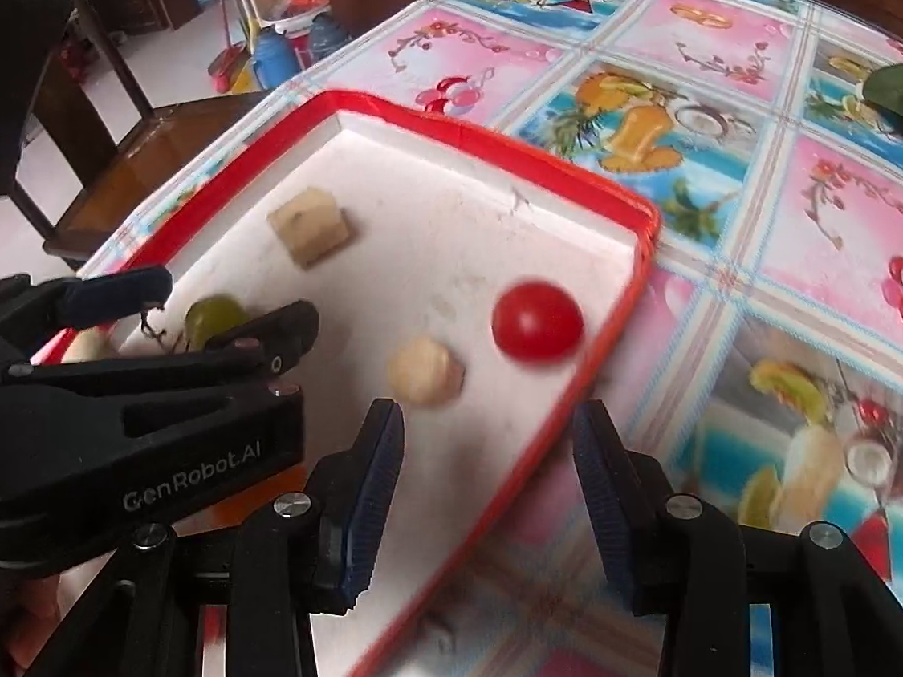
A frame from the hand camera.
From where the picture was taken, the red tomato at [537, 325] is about 16 centimeters away.
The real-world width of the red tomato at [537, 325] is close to 3 centimeters.
